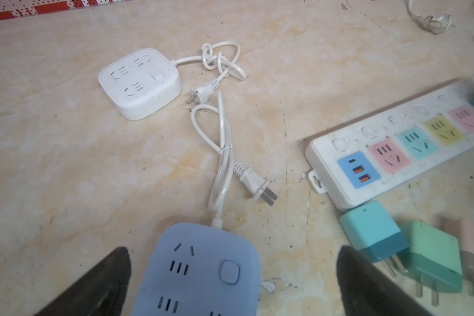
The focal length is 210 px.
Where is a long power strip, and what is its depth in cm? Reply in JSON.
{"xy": [376, 153], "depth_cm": 23.8}
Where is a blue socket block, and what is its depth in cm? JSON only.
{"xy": [361, 173], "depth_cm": 22.7}
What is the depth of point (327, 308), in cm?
19.3
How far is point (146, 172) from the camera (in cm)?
26.2
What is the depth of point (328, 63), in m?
0.362
